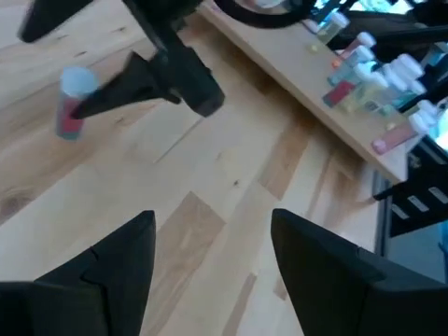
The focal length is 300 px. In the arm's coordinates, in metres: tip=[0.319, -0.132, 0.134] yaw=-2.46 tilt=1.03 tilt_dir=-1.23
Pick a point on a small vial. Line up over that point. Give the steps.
Small vial: at (362, 56)
Going straight down, the gripper lands at: (102, 295)
Error right in the picture ≈ 0.283 m
Error up in the picture ≈ 0.322 m
Picture right, in the arm's axes = (cos(yaw), sin(yaw)) = (cos(-2.46), sin(-2.46)) = (-0.777, -0.630)
Picture up, in the arm's axes = (-sin(yaw), cos(yaw)) = (0.630, -0.777)
Move = error right × picture right + error up × picture up = 0.283 × (-0.777, -0.630) + 0.322 × (0.630, -0.777) = (-0.017, -0.428) m
Target = tip + move = (0.319, -0.132) + (-0.017, -0.428) = (0.302, -0.560) m
Distance to move = √((-0.017)² + (-0.428)²) = 0.428 m
Lined up before moving (within 0.02 m)? 0.428 ≥ 0.02, so no
